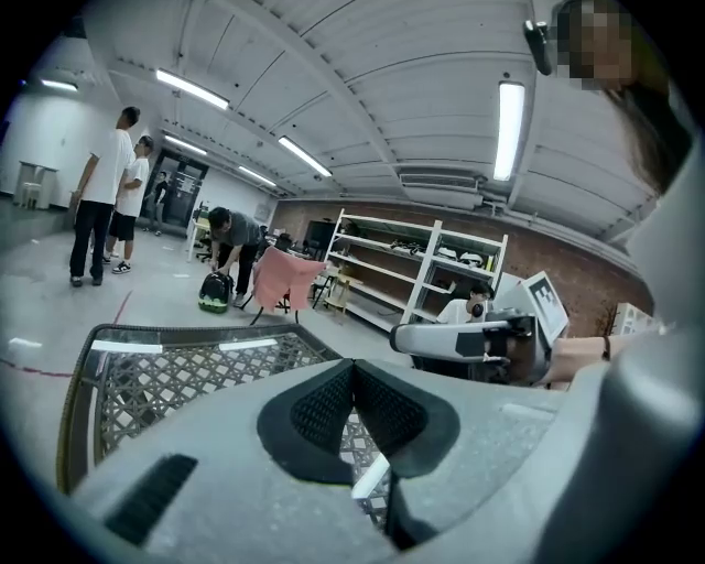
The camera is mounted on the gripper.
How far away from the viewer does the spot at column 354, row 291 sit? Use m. Approximately 3.879m.
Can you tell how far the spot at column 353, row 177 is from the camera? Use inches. Approximately 142.4in.
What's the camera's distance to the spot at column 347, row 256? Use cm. Approximately 358.2cm.
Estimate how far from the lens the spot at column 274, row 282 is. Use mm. Approximately 1469mm.
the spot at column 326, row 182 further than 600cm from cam No.
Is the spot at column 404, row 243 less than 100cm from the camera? No.
